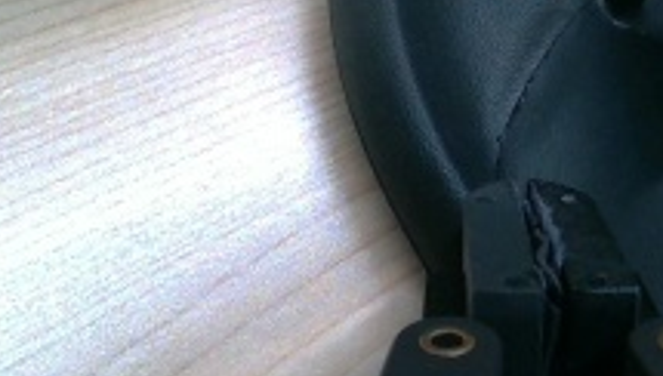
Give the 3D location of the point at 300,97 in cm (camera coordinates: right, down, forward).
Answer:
(-0.5, -1.8, 13.4)

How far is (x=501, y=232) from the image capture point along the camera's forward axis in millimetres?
88

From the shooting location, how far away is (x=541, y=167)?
122 mm

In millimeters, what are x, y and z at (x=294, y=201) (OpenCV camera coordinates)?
(-6, 3, 128)

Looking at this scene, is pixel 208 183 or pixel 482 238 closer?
pixel 482 238

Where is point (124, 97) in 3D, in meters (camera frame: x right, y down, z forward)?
(-0.035, -0.016, 0.127)

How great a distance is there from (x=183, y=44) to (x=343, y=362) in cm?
6.6

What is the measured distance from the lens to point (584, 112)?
13.2cm

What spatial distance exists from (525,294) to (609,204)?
0.061 m

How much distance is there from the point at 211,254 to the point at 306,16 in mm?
52

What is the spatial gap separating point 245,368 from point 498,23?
0.079 meters

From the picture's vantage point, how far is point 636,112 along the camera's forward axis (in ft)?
0.453

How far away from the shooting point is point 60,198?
0.394ft

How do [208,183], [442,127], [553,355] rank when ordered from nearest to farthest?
[553,355] → [442,127] → [208,183]

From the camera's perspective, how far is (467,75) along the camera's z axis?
0.388ft

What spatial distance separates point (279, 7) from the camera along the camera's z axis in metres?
0.139

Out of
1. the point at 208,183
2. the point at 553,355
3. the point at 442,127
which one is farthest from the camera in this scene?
the point at 208,183

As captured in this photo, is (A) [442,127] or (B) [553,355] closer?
(B) [553,355]

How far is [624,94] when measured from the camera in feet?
0.454

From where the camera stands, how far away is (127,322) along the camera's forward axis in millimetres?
117

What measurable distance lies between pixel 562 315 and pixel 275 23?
0.086 metres
